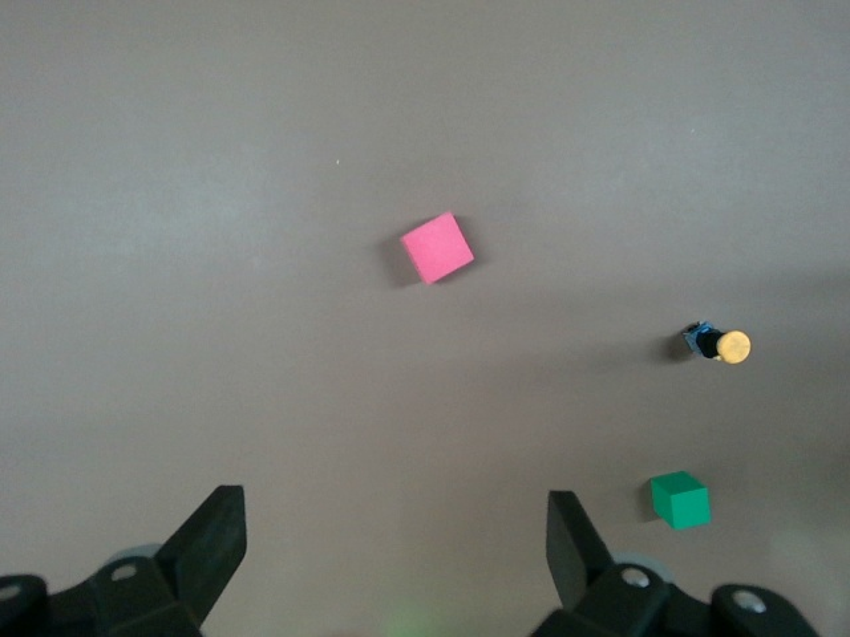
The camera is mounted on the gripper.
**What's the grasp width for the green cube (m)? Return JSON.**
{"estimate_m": 0.069}

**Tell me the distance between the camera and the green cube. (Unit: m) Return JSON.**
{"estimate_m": 0.644}

